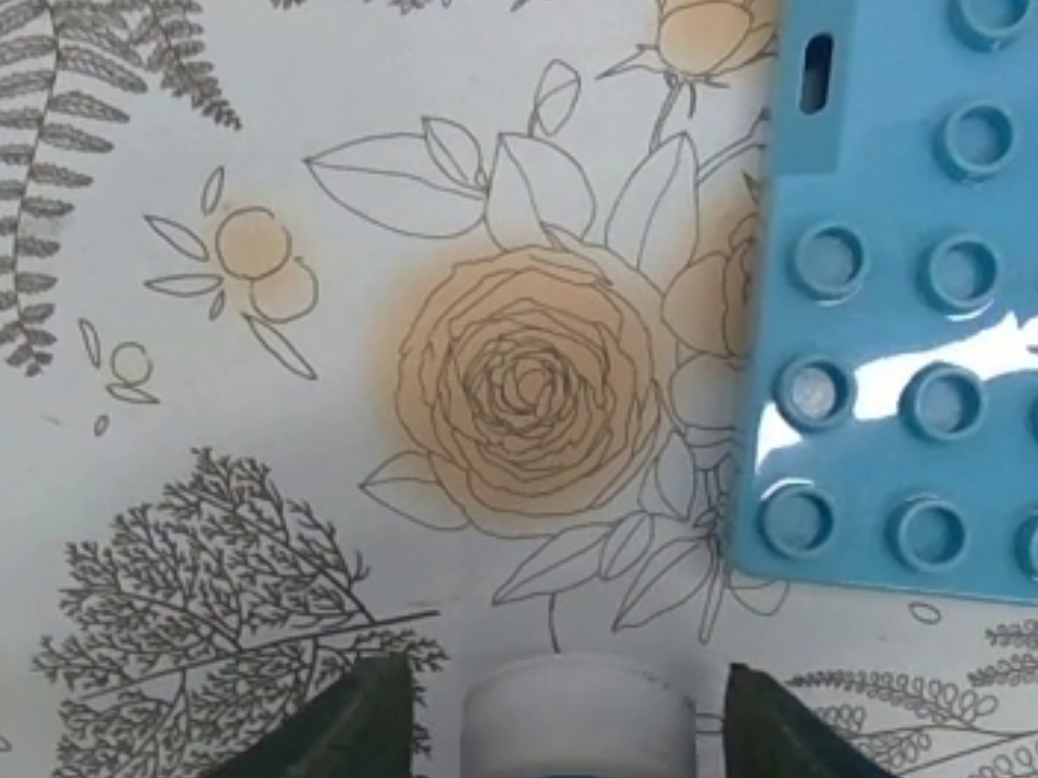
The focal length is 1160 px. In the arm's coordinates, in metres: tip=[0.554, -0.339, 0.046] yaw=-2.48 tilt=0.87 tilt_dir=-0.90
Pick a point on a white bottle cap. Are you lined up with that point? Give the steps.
White bottle cap: pixel (579, 741)
Where the gripper would land, going straight down: (567, 692)
Gap right in the picture ≈ 0.002 m
Gap up in the picture ≈ -0.004 m
Picture right, in the arm's axes = (cos(yaw), sin(yaw)) = (cos(-2.48), sin(-2.48)) = (-0.789, -0.614)
Picture up, in the arm's axes = (-sin(yaw), cos(yaw)) = (0.614, -0.789)
Move = gap right × picture right + gap up × picture up = 0.002 × (-0.789, -0.614) + (-0.004) × (0.614, -0.789) = (-0.004, 0.002) m
Goal = tip + move = (0.554, -0.339) + (-0.004, 0.002) = (0.550, -0.337) m
Length of the move = √((-0.004)² + 0.002²) = 0.004 m
Lined up (within 0.02 m)? 0.004 < 0.02, so yes
